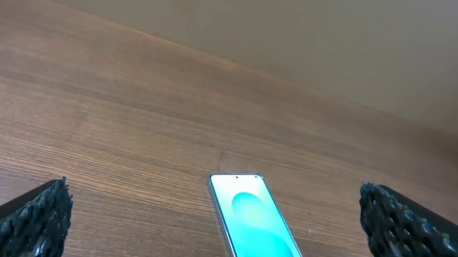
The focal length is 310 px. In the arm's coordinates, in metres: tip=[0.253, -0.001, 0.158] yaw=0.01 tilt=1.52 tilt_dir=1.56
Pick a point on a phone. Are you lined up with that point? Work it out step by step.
Phone: pixel (256, 231)
Where the gripper would land if it went straight down: below the image
Error right in the image ~ 0.098 m
Error up in the image ~ 0.126 m
Image right, in the arm's axes = (cos(yaw), sin(yaw)) = (cos(0.01), sin(0.01)) = (1.000, 0.010)
Image up, in the arm's axes = (-sin(yaw), cos(yaw)) = (-0.010, 1.000)
Move = error right * image right + error up * image up = 0.098 * (1.000, 0.010) + 0.126 * (-0.010, 1.000) = (0.097, 0.127) m
New position = tip + move = (0.253, -0.001) + (0.097, 0.127) = (0.350, 0.126) m
Length of the move = sqrt(0.097**2 + 0.127**2) = 0.160 m
Lined up (within 0.02 m)? 0.160 >= 0.02, so no
